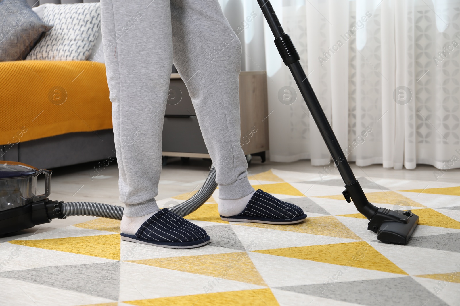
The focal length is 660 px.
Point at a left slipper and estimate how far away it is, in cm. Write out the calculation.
Pixel: (268, 211)
Edges: (219, 214), (306, 214)
Size in the image = 306 - 219 = 87 px
Real size ≈ 26.4 cm
Distance = focal length · real size / size in the image = 660 · 26.4 / 87 = 200.3 cm
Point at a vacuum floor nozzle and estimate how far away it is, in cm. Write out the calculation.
Pixel: (393, 225)
Edges: (368, 224), (416, 226)
Size in the image = √((416 - 368)² + (226 - 224)²) = 48 px
Real size ≈ 13.5 cm
Distance = focal length · real size / size in the image = 660 · 13.5 / 48 = 185.6 cm
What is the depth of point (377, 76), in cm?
307.4
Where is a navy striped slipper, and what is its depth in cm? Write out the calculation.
Pixel: (169, 232)
Edges: (120, 234), (210, 237)
Size in the image = √((210 - 120)² + (237 - 234)²) = 90 px
Real size ≈ 25.2 cm
Distance = focal length · real size / size in the image = 660 · 25.2 / 90 = 184.8 cm
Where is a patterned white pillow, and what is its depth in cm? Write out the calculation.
Pixel: (68, 32)
Edges: (26, 59), (99, 4)
Size in the image = √((99 - 26)² + (59 - 4)²) = 91 px
Real size ≈ 49.1 cm
Distance = focal length · real size / size in the image = 660 · 49.1 / 91 = 356.1 cm
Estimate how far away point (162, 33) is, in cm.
173.9
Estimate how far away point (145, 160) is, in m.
1.782
